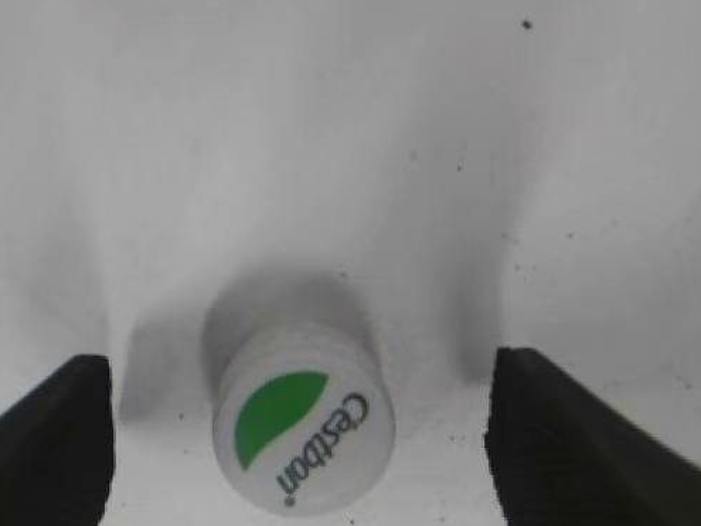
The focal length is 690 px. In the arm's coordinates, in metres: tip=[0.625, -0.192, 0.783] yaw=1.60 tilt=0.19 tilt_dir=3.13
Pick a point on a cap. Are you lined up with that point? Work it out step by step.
Cap: at (300, 430)
Going straight down, the gripper lands at: (305, 405)
Error right in the picture ≈ -0.001 m
Error up in the picture ≈ 0.000 m
Picture right, in the arm's axes = (cos(yaw), sin(yaw)) = (cos(1.60), sin(1.60)) = (-0.029, 1.000)
Picture up, in the arm's axes = (-sin(yaw), cos(yaw)) = (-1.000, -0.029)
Move = error right × picture right + error up × picture up = -0.001 × (-0.029, 1.000) + 0.000 × (-1.000, -0.029) = (0.000, -0.001) m
New position = tip + move = (0.625, -0.192) + (0.000, -0.001) = (0.625, -0.193) m
Length of the move = √(0.000² + (-0.001)²) = 0.001 m
Lined up (within 0.02 m)? 0.001 < 0.02, so yes
